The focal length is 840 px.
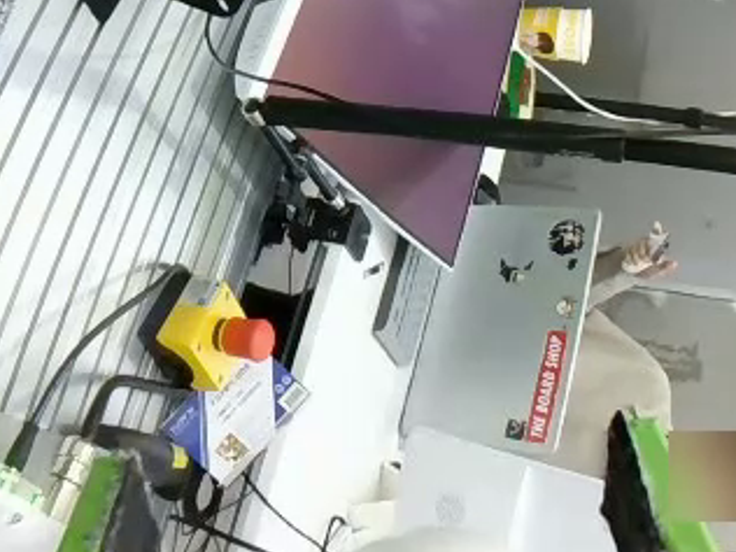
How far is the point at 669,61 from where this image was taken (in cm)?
286.2

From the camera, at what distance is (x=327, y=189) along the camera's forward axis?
81.9cm

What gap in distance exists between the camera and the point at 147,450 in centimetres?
69.4

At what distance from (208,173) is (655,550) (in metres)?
0.710

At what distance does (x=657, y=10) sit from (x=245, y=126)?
254.9cm

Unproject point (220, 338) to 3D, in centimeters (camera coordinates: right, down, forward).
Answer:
(-12.7, 5.5, 72.1)

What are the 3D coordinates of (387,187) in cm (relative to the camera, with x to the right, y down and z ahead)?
(2.1, -9.2, 87.9)

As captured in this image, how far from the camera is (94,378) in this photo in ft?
2.161

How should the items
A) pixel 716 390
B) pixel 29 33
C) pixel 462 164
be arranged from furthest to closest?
pixel 716 390 → pixel 462 164 → pixel 29 33

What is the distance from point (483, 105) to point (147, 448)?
58.9 cm

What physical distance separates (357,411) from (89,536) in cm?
86.8

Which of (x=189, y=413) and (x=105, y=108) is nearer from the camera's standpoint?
(x=105, y=108)

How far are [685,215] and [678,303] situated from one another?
1.018 ft

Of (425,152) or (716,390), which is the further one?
(716,390)

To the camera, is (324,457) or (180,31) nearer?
(180,31)

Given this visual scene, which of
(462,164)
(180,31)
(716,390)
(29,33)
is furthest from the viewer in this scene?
(716,390)

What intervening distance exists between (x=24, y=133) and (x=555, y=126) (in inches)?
14.58

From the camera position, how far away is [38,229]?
1.896 feet

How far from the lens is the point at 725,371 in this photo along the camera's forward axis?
2636 millimetres

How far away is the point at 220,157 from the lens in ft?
2.607

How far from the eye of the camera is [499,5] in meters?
1.055

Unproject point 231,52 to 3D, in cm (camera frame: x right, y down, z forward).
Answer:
(-13.0, -21.3, 78.0)

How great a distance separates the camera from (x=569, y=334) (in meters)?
1.076
